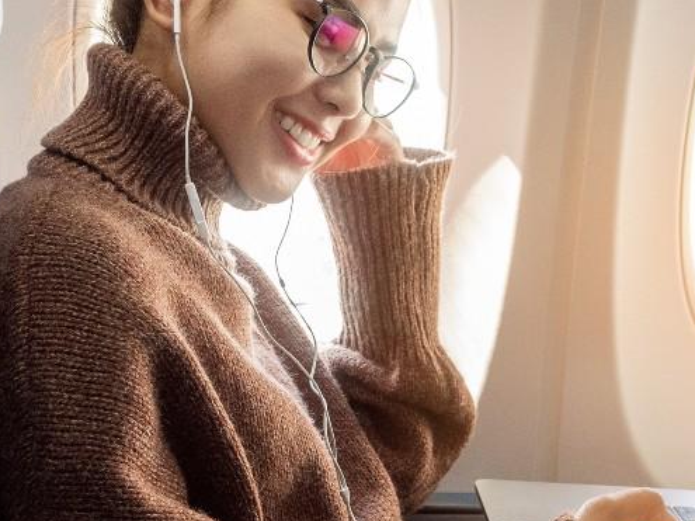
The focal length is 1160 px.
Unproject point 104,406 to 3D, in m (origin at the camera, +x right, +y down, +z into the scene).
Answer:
(-0.18, 0.11, 0.89)

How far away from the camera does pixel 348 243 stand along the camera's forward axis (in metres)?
1.48

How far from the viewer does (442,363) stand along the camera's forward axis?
1483 mm

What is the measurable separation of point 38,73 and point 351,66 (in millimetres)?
749

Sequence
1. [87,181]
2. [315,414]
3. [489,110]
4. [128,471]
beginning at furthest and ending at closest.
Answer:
[489,110] → [315,414] → [87,181] → [128,471]

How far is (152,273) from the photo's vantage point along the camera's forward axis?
0.99 meters

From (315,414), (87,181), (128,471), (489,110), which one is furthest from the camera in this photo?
(489,110)

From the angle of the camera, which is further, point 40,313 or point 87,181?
point 87,181

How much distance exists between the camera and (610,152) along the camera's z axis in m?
1.86

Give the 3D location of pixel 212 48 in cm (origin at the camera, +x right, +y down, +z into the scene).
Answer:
(-13, -21, 118)

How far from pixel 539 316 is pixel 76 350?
3.87ft

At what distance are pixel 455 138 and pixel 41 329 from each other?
3.45 ft

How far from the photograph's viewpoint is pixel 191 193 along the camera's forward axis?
114 cm

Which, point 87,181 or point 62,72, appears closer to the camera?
point 87,181

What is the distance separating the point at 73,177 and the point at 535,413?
113cm

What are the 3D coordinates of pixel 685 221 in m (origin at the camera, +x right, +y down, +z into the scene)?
(0.56, -0.06, 1.89)

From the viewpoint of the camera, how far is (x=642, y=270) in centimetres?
190

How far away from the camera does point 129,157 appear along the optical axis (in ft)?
3.71

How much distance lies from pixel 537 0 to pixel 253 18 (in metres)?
0.75

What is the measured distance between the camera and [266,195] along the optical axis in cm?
125

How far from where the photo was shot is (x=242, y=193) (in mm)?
1246

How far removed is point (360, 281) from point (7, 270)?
0.62 meters

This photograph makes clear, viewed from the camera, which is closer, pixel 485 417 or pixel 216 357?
pixel 216 357
